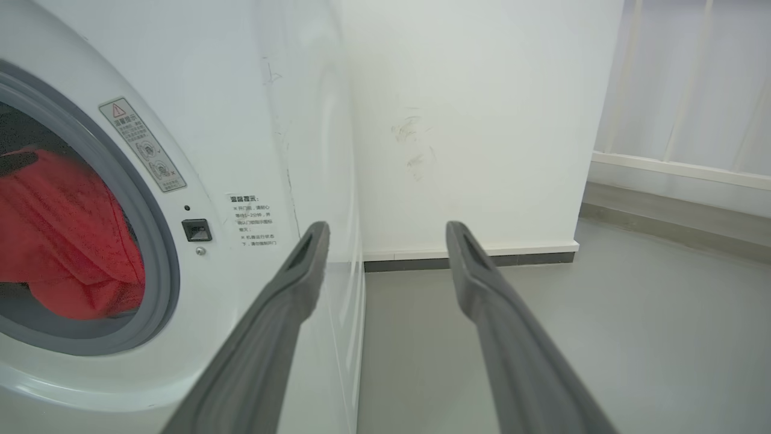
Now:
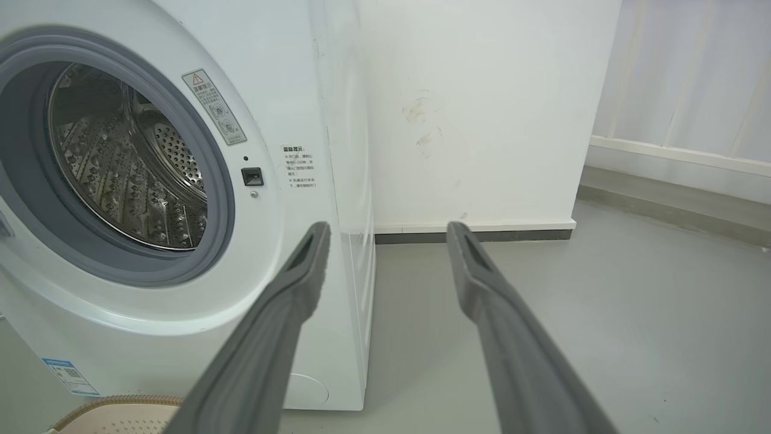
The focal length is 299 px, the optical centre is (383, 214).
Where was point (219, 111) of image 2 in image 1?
[149, 150]
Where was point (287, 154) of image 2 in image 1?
[235, 205]
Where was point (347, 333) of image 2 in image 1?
[326, 409]
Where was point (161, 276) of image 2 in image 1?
[98, 344]
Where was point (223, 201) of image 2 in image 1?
[163, 259]
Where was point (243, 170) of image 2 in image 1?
[185, 222]
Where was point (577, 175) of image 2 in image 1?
[580, 193]
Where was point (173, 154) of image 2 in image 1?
hidden
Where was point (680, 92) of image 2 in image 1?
[678, 105]
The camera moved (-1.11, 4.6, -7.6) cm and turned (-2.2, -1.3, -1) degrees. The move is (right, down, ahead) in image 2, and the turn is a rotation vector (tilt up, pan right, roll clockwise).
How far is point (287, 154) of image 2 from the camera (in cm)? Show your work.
Same point in image 1: (235, 205)
Lens distortion: small
With the camera's turn undone = (235, 205) rotated by (2.2, 1.3, 1) degrees = (243, 191)
Disparity in x = 243 − 287 = -44 px
Pixels from centre = 243 − 383 = -140 px
Depth = (focal length × move right − pixels from centre × move ahead) / disparity = (299 × (-1.11) − (-140) × (-7.6)) / (-44) = (-331.89 − 1064) / (-44) = -1395.89 / (-44) = 31.7 cm
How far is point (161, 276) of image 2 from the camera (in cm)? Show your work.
Same point in image 1: (98, 344)
Lens distortion: too large to triangulate
Depth by eye ≈ 43.2 cm
